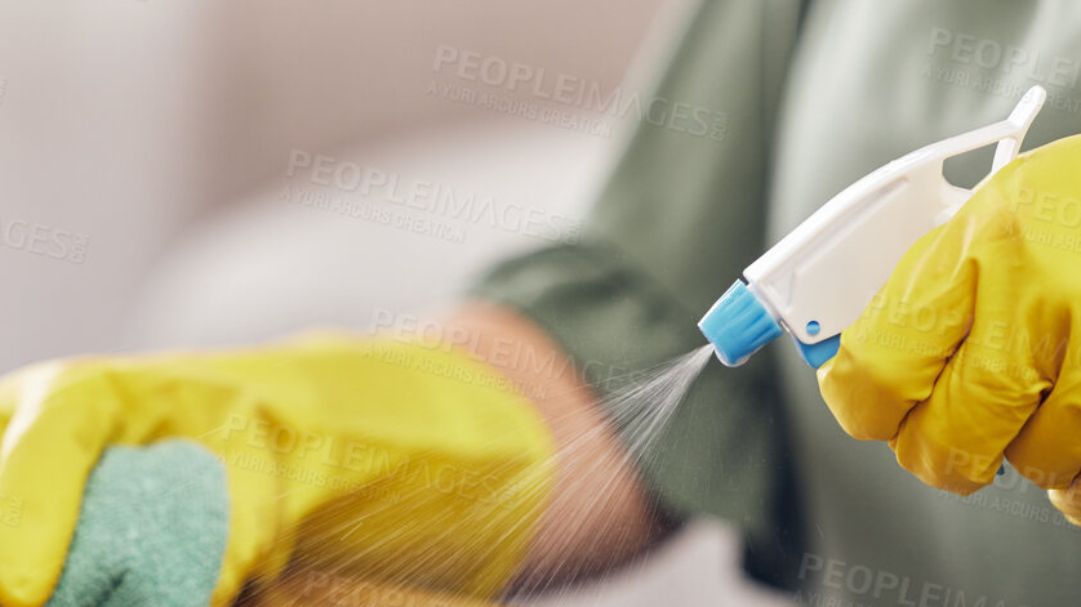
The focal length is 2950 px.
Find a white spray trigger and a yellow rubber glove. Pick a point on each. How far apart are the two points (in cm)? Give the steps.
White spray trigger: at (855, 245), depth ≈ 75.6 cm
Yellow rubber glove: at (275, 437), depth ≈ 94.6 cm
Difference across the image ≈ 16.2 cm
Depth difference = 94.6 − 75.6 = 19.0 cm
Straight-line distance = √(difference across the image² + depth difference²) = √(16.2² + 19.0²) = 25.0 cm
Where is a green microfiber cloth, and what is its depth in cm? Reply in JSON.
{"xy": [102, 567], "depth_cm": 84.5}
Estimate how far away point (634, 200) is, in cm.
118.2
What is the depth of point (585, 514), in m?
1.102
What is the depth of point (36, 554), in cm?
83.8
